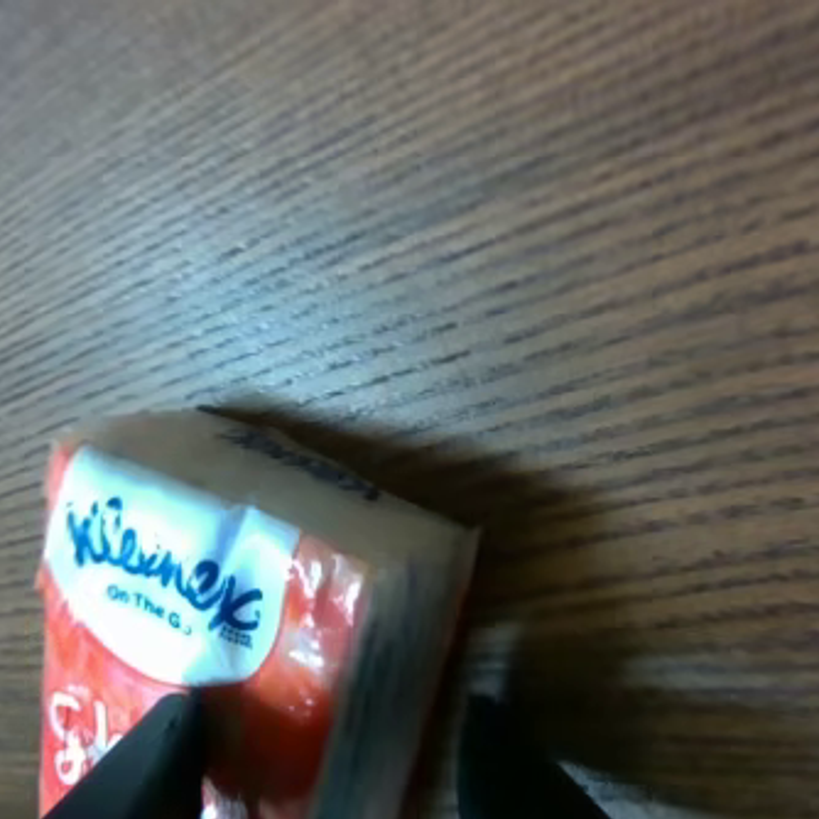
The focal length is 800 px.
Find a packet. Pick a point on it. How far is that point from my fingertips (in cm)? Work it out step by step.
Where the fingertips would meet: pixel (329, 731), depth ≈ 9.5 cm
Packet: pixel (253, 584), depth ≈ 8.8 cm
Forward = object depth - fingertip depth = 8.8 - 9.5 = -0.7 cm
Right of the fingertips ≈ -0.8 cm
Down from the fingertips ≈ -1.9 cm
Total distance = sqrt(forward^2 + right^2 + down^2) = sqrt((-0.7)^2 + (-0.8)^2 + (-1.9)^2) = 2.2 cm
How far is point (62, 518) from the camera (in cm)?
10.7
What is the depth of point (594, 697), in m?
0.093
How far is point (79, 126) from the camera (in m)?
0.126
